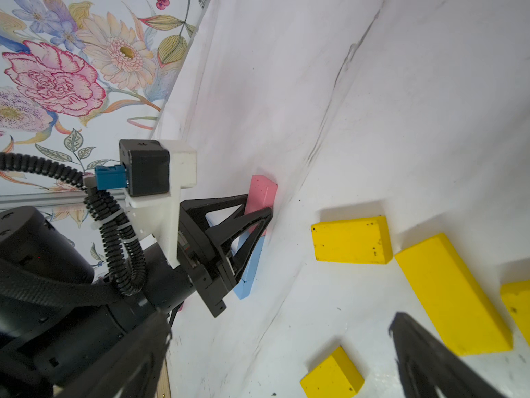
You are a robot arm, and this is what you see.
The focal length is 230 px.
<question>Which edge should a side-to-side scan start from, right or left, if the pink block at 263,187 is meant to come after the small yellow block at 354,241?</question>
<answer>right</answer>
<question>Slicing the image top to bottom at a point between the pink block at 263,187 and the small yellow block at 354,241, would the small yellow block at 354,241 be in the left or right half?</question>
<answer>right</answer>
